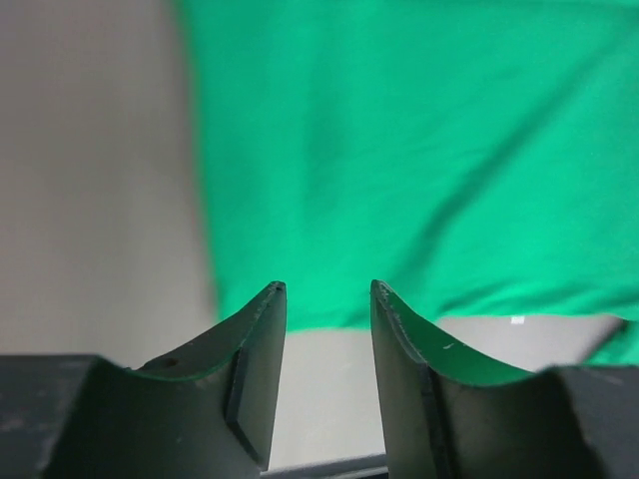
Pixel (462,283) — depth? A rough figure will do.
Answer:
Close to 264 millimeters.
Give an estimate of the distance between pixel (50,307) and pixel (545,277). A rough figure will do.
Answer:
I get 316 millimeters.
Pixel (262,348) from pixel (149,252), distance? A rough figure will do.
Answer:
The distance is about 138 millimeters.
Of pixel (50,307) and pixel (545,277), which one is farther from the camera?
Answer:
Pixel (545,277) is deeper.
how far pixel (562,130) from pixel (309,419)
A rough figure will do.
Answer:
I get 258 millimeters.
